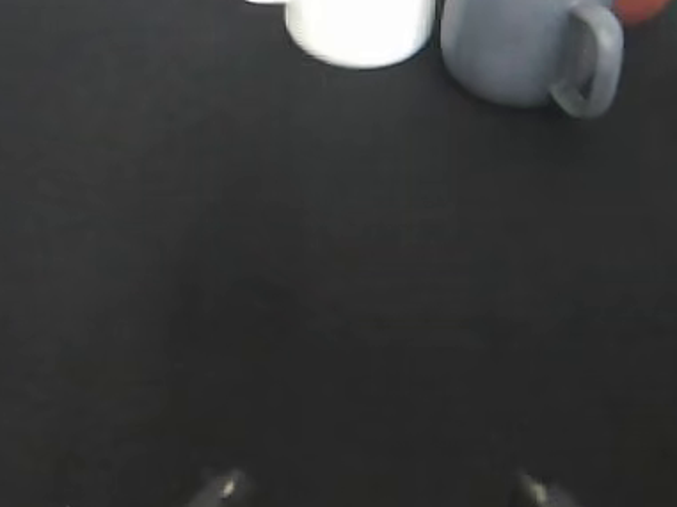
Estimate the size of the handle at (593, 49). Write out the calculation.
Physical size ~ 5.4 cm
Edge pixels: (577, 117), (604, 8)
Apparent size = sqrt((604 - 577)**2 + (117 - 8)**2) = 112 px
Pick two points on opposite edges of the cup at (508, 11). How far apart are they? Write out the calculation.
Physical size ~ 8.8 cm
Edge pixels: (445, 11), (610, 11)
Apparent size = 610 - 445 = 165 px
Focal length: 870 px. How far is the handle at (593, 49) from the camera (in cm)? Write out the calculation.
Distance from the camera = focal length * physical size / apparent size = 870 * 5.4 / 112 = 41.9 cm
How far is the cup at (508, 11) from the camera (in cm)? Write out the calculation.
Distance from the camera = focal length * physical size / apparent size = 870 * 8.8 / 165 = 46.4 cm
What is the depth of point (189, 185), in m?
0.424
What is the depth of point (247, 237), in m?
0.402
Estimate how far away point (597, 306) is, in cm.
38.6
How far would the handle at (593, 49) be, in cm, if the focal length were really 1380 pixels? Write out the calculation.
Distance from the camera = focal length * physical size / apparent size = 1380 * 5.4 / 112 = 66.5 cm
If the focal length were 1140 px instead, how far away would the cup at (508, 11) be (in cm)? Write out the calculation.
Distance from the camera = focal length * physical size / apparent size = 1140 * 8.8 / 165 = 60.8 cm
